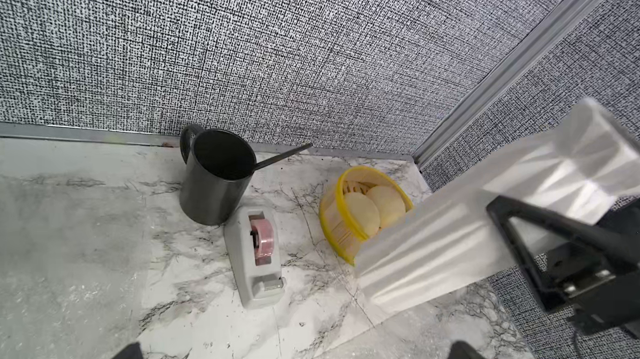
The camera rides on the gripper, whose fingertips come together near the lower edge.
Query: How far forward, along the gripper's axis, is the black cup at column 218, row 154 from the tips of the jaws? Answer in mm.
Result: 310
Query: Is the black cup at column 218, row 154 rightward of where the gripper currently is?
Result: nope
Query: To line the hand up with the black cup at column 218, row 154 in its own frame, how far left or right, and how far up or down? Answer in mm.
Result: left: 90 / down: 60
